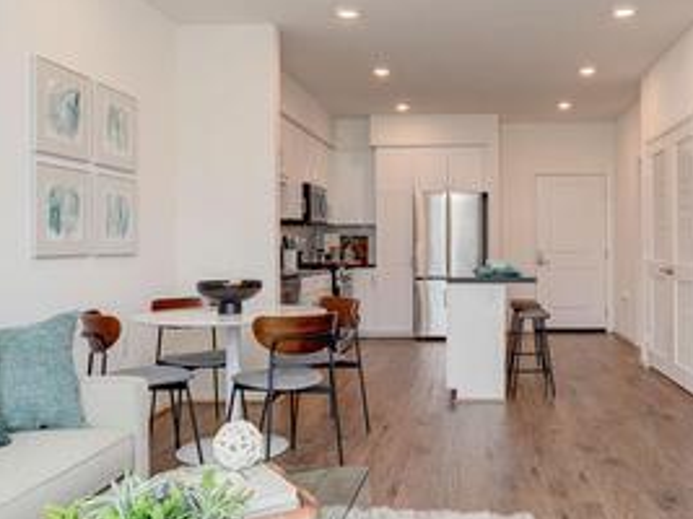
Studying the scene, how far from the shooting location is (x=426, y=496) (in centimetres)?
309

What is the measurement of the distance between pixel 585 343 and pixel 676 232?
2.63 meters

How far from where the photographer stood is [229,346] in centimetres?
373

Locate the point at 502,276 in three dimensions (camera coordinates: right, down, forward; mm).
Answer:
(1164, 120, 4944)

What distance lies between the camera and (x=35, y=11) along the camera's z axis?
12.1ft

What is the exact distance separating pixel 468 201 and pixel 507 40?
287cm

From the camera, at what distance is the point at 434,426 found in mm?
4301

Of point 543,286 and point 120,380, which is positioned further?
point 543,286

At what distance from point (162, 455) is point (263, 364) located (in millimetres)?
1275

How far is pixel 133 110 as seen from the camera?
4.61m

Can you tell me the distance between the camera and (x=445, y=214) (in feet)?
25.6

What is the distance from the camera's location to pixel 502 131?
846 cm

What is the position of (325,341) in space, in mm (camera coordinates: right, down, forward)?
(-73, 408, 3588)

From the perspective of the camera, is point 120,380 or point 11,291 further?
point 11,291

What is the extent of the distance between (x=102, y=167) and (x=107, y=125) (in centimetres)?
25

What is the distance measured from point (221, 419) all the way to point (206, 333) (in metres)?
0.67

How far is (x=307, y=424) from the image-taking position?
4454mm

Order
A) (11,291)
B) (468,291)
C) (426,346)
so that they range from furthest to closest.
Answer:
(426,346)
(468,291)
(11,291)

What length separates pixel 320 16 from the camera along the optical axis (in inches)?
188

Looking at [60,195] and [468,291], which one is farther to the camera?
[468,291]

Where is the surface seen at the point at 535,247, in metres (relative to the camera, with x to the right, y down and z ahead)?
(2.41, -0.15, 8.41)

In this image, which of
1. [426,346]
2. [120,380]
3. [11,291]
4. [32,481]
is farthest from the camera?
[426,346]

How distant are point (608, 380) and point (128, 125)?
407 cm
